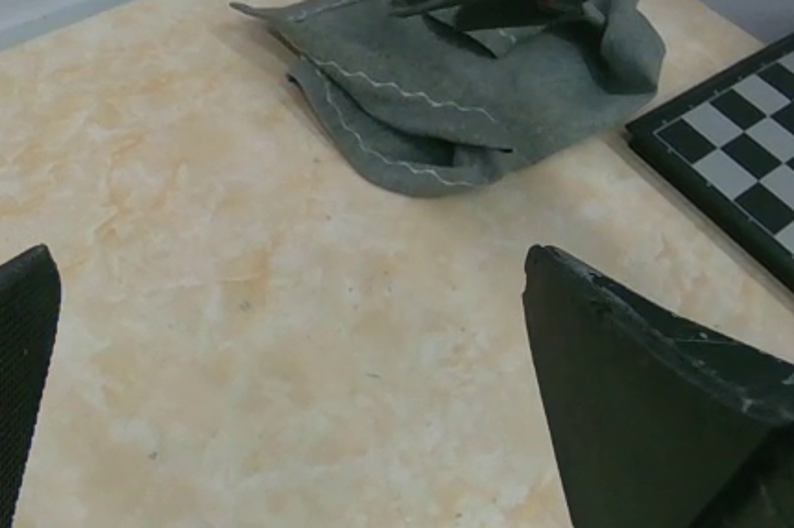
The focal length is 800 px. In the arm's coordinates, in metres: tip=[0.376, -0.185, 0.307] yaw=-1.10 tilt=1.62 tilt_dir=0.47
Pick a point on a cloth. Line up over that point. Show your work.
Cloth: pixel (444, 104)
Going straight down, the gripper lands: below the picture
Offset right in the picture ≈ 0.134 m
Offset up in the picture ≈ 0.317 m
Picture right, in the arm's axes = (cos(yaw), sin(yaw)) = (cos(-1.10), sin(-1.10)) = (0.454, -0.891)
Picture up, in the arm's axes = (-sin(yaw), cos(yaw)) = (0.891, 0.454)
Move = offset right * picture right + offset up * picture up = 0.134 * (0.454, -0.891) + 0.317 * (0.891, 0.454) = (0.343, 0.025) m
New position = tip + move = (0.376, -0.185) + (0.343, 0.025) = (0.719, -0.160) m
Distance to move = sqrt(0.343^2 + 0.025^2) = 0.344 m
Already lined up (within 0.02 m)? 0.344 >= 0.02, so no
